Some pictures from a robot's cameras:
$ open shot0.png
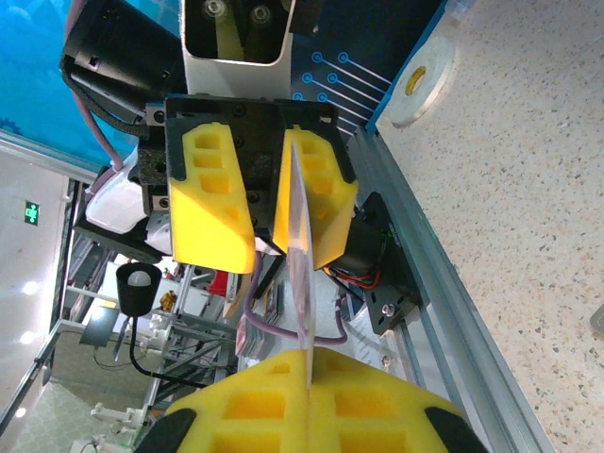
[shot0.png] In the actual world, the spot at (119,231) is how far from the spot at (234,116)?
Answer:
The spot at (119,231) and the spot at (234,116) sit about 35.7cm from each other.
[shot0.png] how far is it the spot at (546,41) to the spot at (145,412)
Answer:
The distance of the spot at (546,41) from the spot at (145,412) is about 297.9cm.
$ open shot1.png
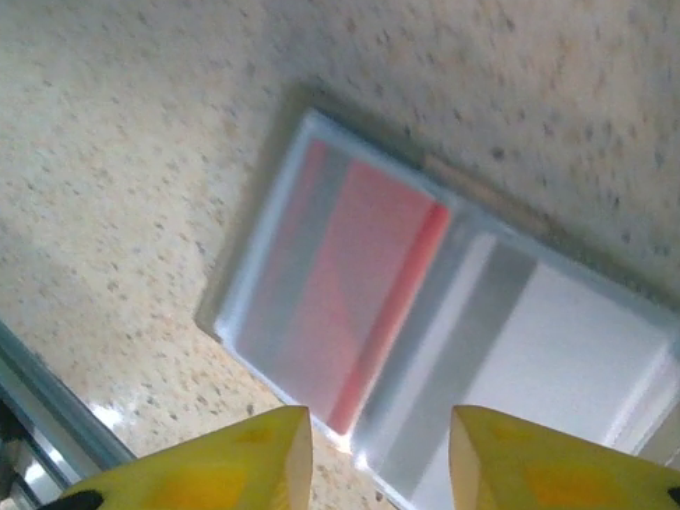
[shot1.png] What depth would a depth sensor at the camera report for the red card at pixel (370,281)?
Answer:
The red card at pixel (370,281) appears at a camera distance of 17.1cm.
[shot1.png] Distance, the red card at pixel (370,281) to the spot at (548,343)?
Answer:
Between the red card at pixel (370,281) and the spot at (548,343), the distance is 5.6cm.
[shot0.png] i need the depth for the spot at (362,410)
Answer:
The depth of the spot at (362,410) is 7.1cm.
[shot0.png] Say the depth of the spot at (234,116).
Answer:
The range from the camera to the spot at (234,116) is 17.1cm.
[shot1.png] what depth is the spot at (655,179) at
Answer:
Relative to the camera, the spot at (655,179) sits at a depth of 13.2cm.
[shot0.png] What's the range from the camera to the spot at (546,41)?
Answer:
Judging by eye, the spot at (546,41) is 32.2cm from the camera.
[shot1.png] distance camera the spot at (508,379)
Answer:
The range from the camera to the spot at (508,379) is 14.9cm.
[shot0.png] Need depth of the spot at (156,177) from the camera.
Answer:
The spot at (156,177) is at a depth of 18.0cm.
